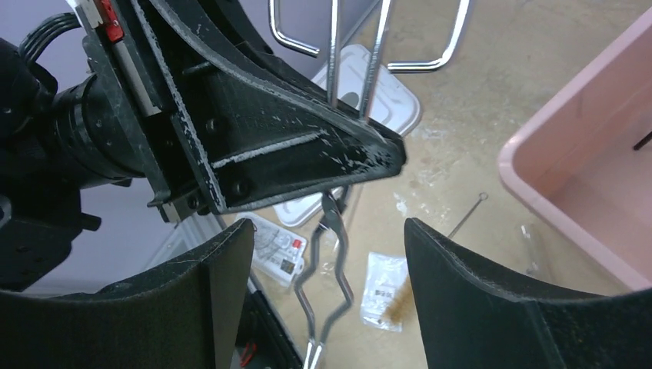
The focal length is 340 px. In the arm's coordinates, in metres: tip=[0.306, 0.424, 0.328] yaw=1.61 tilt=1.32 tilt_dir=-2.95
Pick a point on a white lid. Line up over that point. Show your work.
White lid: pixel (397, 107)
Going straight down, the gripper lands at: (467, 285)
Error right in the image ~ -0.058 m
Error up in the image ~ 0.260 m
Image right, in the arm's axes = (cos(yaw), sin(yaw)) = (cos(1.61), sin(1.61)) = (-0.039, 0.999)
Image up, in the arm's axes = (-sin(yaw), cos(yaw)) = (-0.999, -0.039)
Move = error right * image right + error up * image up = -0.058 * (-0.039, 0.999) + 0.260 * (-0.999, -0.039) = (-0.257, -0.068) m
Target = tip + move = (0.306, 0.424) + (-0.257, -0.068) = (0.049, 0.356) m
Distance to move = sqrt((-0.257)**2 + (-0.068)**2) = 0.266 m
Lined up before moving (within 0.02 m)? 0.266 >= 0.02, so no
